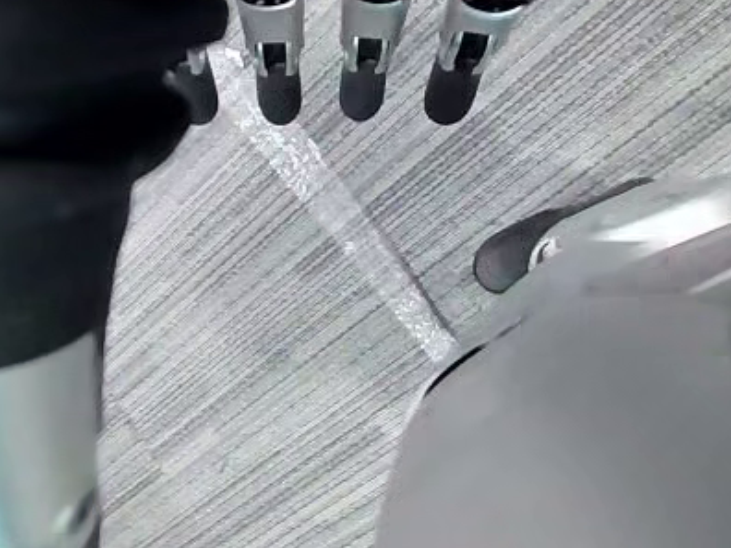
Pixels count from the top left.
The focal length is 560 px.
Looking at this photo, would you say point <587, 17> is nearer to the camera than point <130, 369>? Reply YES or NO. YES
Give an estimate of the distance between point <163, 257> and point <178, 257>. Measure in cm. Digits only. 2
Tell me which of point <178, 257> and point <484, 545> sits nearer to the lens. point <484, 545>
Please report the distance between the lens and point <111, 238>. Measure in cm. Digits only. 6
From this vantage point, how far off is point <163, 257>? Measure in cm. Digits only. 68
Quick one: depth of point <246, 445>? Measure in cm. Digits only. 70
Estimate how far point <484, 545> lies from point <111, 238> in the physical scene. Measure in cm. Digits only. 9
